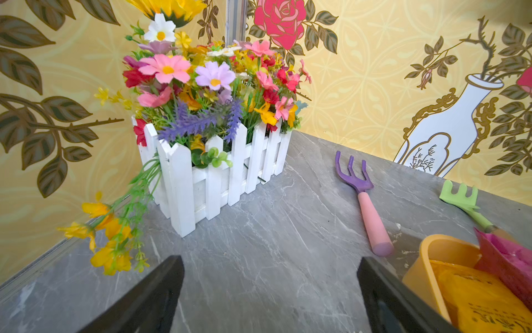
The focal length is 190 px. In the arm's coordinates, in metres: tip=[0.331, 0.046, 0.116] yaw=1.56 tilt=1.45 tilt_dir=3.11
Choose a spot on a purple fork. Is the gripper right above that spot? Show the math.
Purple fork: at (381, 244)
Spot straight below the gripper: below the image
Offset right in the image ≈ 0.166 m
Offset up in the image ≈ 0.093 m
Image right, in the arm's axes = (cos(yaw), sin(yaw)) = (cos(1.56), sin(1.56)) = (0.011, 1.000)
Image up, in the arm's axes = (-sin(yaw), cos(yaw)) = (-1.000, 0.011)
Move = offset right * image right + offset up * image up = 0.166 * (0.011, 1.000) + 0.093 * (-1.000, 0.011) = (-0.091, 0.167) m
Goal = tip + move = (0.331, 0.046) + (-0.091, 0.167) = (0.240, 0.213) m
Distance to move = sqrt((-0.091)^2 + 0.167^2) = 0.190 m
Lined up (within 0.02 m)? 0.190 >= 0.02, so no
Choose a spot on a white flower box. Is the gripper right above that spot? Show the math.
White flower box: at (192, 191)
Spot straight below the gripper: below the image
Offset right in the image ≈ -0.071 m
Offset up in the image ≈ 0.095 m
Image right, in the arm's axes = (cos(yaw), sin(yaw)) = (cos(1.56), sin(1.56)) = (0.011, 1.000)
Image up, in the arm's axes = (-sin(yaw), cos(yaw)) = (-1.000, 0.011)
Move = offset right * image right + offset up * image up = -0.071 * (0.011, 1.000) + 0.095 * (-1.000, 0.011) = (-0.096, -0.070) m
Goal = tip + move = (0.331, 0.046) + (-0.096, -0.070) = (0.235, -0.024) m
Distance to move = sqrt((-0.096)^2 + (-0.070)^2) = 0.119 m
Lined up (within 0.02 m)? 0.119 >= 0.02, so no
